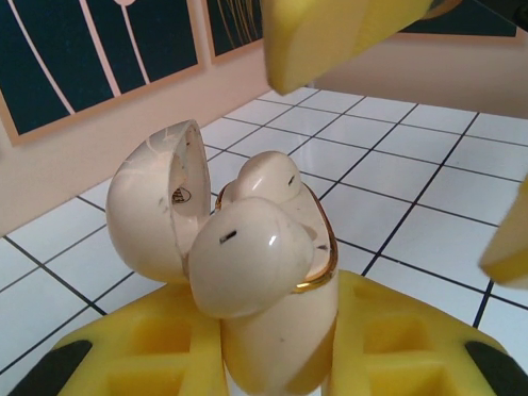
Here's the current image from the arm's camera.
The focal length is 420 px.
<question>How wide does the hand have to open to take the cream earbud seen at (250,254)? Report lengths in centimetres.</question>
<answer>2.1 cm</answer>
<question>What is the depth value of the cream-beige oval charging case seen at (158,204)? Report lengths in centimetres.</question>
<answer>8.0 cm</answer>
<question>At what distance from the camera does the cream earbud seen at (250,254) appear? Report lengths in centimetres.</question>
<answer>6.5 cm</answer>
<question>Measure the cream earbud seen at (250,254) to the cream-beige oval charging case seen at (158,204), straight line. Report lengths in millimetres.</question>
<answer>24 mm</answer>
